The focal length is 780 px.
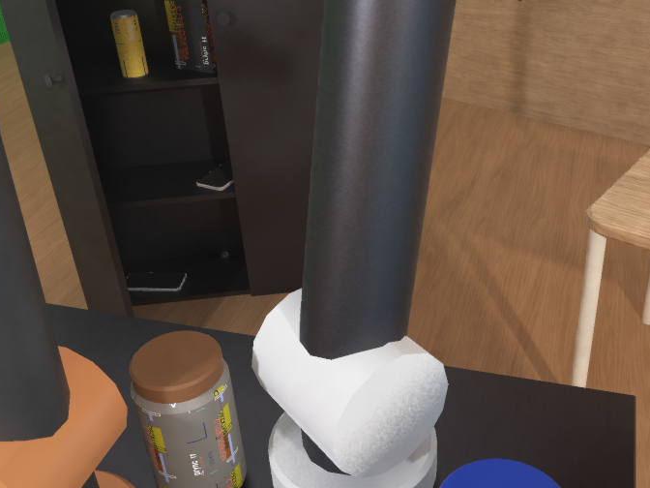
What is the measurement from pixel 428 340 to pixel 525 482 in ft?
4.222

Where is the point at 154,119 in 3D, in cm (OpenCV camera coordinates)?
(-40.5, -29.6, 187.0)

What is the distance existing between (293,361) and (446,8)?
25.0cm

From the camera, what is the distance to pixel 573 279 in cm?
188.0

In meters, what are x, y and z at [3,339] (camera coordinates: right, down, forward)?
(-0.168, 0.050, 0.415)

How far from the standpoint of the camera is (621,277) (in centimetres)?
187.2

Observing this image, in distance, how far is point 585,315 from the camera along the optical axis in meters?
1.340

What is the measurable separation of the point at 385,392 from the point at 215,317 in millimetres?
1392

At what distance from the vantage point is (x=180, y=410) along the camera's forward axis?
526 mm

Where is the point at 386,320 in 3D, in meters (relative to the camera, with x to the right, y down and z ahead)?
(0.039, 0.049, 0.498)

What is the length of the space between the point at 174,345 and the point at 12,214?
18.6 centimetres

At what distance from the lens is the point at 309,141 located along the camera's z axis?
5.614ft

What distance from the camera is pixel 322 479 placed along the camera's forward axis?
0.556 metres

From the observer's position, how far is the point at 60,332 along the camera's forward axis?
2.580ft

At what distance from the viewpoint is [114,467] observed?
62.9 centimetres

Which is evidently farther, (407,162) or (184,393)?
(184,393)

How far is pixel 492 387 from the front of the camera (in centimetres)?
67.1

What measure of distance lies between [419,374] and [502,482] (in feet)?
0.309
